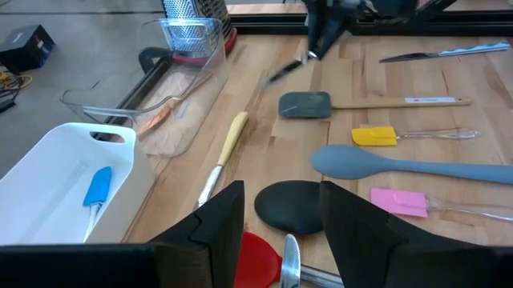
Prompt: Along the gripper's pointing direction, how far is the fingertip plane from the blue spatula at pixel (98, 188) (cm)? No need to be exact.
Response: 23 cm

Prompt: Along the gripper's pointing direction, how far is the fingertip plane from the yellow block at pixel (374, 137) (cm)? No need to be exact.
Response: 26 cm

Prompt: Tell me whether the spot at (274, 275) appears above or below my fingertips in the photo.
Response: below

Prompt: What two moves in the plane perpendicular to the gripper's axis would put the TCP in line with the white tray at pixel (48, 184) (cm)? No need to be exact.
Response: left 30 cm, down 11 cm

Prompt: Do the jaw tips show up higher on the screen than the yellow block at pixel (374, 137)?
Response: no

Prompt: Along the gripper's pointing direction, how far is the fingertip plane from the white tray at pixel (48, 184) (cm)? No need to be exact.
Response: 21 cm

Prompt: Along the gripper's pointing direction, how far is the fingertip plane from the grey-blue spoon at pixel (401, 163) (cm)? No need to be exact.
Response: 21 cm

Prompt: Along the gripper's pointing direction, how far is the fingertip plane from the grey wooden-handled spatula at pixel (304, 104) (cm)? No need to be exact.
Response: 33 cm

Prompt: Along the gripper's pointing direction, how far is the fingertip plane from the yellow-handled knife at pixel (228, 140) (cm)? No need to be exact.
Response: 28 cm

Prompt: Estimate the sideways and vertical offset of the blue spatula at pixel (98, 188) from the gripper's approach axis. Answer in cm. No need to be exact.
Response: left 24 cm, down 13 cm

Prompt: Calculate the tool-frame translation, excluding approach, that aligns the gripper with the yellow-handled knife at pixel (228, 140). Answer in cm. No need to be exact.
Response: left 6 cm, down 7 cm

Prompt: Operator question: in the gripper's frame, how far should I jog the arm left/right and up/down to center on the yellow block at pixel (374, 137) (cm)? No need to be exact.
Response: right 16 cm, down 6 cm

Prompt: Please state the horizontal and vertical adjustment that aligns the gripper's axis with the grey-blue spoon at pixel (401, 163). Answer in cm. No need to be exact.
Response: right 18 cm, down 8 cm

